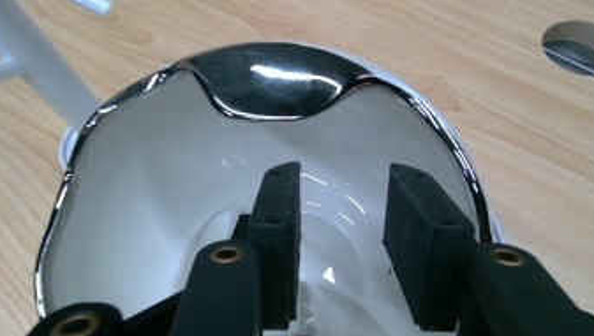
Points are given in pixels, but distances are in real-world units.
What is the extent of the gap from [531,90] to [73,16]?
1.099 feet

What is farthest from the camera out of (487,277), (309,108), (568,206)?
(568,206)

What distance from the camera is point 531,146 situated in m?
0.213

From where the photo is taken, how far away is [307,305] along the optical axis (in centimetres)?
18.2

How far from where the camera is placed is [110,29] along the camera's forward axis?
296 mm

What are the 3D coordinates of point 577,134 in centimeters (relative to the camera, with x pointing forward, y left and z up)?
(21.4, -16.2, 1.9)

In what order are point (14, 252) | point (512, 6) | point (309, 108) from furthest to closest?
point (512, 6)
point (14, 252)
point (309, 108)

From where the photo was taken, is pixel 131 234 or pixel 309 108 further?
pixel 131 234

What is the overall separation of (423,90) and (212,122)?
0.497ft

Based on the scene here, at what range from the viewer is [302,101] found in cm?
9.7

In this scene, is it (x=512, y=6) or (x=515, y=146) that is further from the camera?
(x=512, y=6)

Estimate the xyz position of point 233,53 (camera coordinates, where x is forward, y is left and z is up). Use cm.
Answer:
(10.5, 1.7, 3.1)

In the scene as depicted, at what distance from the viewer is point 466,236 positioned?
0.071 metres

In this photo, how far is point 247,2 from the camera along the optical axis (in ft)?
0.969

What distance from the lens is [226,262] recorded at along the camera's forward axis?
69mm

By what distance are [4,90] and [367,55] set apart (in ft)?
0.832

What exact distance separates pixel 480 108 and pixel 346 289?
0.138 metres

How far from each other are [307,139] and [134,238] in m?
0.077

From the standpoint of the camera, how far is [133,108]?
12.2cm

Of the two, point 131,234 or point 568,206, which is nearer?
point 131,234

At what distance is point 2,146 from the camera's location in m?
0.253

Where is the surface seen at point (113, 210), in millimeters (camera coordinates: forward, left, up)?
(139, 65, -15)

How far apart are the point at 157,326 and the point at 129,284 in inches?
3.35
